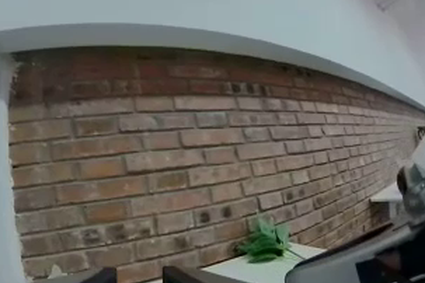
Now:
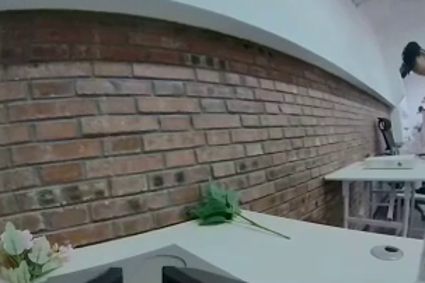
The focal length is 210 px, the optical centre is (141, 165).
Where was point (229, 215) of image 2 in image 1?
[279, 251]
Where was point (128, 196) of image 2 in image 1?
[174, 234]
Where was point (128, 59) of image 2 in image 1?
[169, 92]
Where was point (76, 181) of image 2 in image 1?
[121, 220]
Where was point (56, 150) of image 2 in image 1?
[101, 189]
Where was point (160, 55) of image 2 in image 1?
[200, 86]
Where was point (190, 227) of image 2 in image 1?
[236, 263]
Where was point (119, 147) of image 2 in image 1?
[165, 184]
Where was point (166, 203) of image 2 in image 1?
[212, 240]
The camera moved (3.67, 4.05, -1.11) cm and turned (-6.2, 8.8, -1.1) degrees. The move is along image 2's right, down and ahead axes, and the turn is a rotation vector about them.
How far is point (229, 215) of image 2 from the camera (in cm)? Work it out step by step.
Match in image 1: (279, 251)
Lens distortion: too large to triangulate
Depth by eye ≈ 59.7 cm
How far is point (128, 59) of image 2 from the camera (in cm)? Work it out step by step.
Match in image 1: (169, 92)
Lens distortion: too large to triangulate
Depth by eye ≈ 62.3 cm
